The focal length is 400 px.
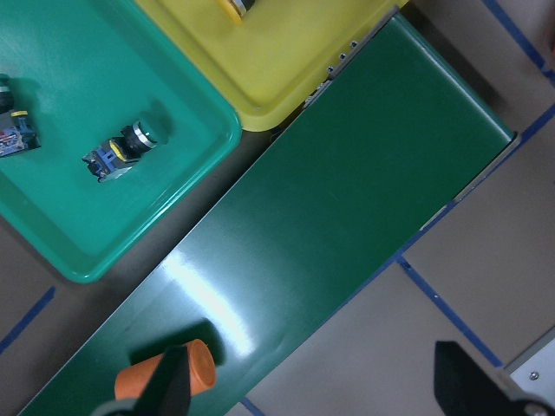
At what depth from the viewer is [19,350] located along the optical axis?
1.536 feet

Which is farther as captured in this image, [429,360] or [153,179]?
[429,360]

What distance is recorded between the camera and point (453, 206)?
43.2 centimetres

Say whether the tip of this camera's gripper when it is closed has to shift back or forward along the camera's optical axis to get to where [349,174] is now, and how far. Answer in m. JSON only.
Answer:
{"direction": "forward", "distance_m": 0.198}

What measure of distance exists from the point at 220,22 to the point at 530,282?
433 millimetres

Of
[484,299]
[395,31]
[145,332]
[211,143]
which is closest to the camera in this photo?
[395,31]

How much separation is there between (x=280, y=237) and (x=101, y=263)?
199 millimetres

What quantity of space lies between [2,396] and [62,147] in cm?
31.2

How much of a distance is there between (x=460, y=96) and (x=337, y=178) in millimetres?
125

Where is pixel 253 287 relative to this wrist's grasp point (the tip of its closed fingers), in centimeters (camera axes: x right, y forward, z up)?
(-3.6, 21.8, -1.7)

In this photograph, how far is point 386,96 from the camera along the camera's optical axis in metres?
0.346

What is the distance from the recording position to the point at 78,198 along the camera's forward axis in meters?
0.434

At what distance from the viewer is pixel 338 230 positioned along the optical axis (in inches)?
14.43

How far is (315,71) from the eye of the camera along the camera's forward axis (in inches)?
15.03

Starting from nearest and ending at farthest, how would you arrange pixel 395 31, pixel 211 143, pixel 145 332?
pixel 395 31
pixel 145 332
pixel 211 143

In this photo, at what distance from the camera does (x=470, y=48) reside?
1.325 ft

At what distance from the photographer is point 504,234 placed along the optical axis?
0.438m

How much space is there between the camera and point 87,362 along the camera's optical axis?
15.34 inches

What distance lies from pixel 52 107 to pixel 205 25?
179 millimetres

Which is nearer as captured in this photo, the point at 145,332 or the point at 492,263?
the point at 145,332

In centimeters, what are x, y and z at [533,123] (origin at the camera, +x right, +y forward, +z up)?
(26.4, 41.6, 8.8)

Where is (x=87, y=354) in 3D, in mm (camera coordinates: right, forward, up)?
(-185, 389, -142)

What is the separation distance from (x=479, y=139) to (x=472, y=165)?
2.4 centimetres

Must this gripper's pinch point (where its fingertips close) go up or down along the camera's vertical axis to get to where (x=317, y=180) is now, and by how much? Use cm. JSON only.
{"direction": "up", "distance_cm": 8.2}

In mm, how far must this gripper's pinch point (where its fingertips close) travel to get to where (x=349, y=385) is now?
352

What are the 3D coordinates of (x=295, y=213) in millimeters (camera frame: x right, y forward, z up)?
(14, 365, -5)
